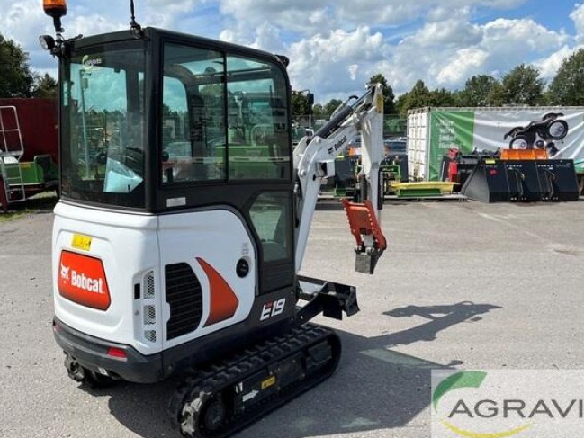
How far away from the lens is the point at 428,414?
12.7 feet

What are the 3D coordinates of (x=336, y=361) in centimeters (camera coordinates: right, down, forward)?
(37, 118, 449)

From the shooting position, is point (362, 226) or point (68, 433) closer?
point (68, 433)

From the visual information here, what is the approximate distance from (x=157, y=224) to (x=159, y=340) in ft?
2.35

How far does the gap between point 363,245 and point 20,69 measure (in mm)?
66984

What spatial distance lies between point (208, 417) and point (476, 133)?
57.0ft

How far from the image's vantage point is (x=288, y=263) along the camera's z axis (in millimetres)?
4189

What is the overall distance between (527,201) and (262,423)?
13.4 meters

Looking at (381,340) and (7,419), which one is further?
(381,340)

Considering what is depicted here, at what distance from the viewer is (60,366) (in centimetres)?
462

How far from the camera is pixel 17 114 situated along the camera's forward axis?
1360cm

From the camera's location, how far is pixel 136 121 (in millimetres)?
3194

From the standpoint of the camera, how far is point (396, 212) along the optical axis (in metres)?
13.3

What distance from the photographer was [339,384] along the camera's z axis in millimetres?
4312

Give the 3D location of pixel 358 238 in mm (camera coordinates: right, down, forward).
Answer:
(701, 208, 5704)

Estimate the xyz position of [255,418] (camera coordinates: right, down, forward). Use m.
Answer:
(-0.26, 1.38, 3.72)

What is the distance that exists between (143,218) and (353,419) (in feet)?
6.64

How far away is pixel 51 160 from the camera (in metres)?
14.2

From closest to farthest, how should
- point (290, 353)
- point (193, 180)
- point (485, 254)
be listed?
1. point (193, 180)
2. point (290, 353)
3. point (485, 254)

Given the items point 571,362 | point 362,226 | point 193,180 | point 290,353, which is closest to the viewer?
point 193,180

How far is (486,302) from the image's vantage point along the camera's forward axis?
6373 mm

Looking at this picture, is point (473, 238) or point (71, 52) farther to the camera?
point (473, 238)

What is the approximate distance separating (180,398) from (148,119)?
1733mm
